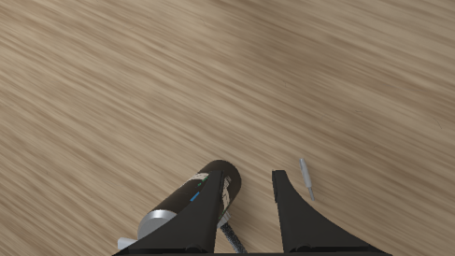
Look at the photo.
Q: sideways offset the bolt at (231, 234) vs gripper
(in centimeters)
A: Around 2.1 centimeters left.
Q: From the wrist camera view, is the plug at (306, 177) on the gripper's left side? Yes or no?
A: no
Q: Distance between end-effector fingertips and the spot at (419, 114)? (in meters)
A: It's 0.221 meters.
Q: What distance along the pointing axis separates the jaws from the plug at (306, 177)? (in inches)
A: 5.2 inches from the fingertips.
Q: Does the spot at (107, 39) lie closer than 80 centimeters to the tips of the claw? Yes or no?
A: yes
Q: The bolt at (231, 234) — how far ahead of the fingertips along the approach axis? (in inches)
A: Around 5.1 inches to go.
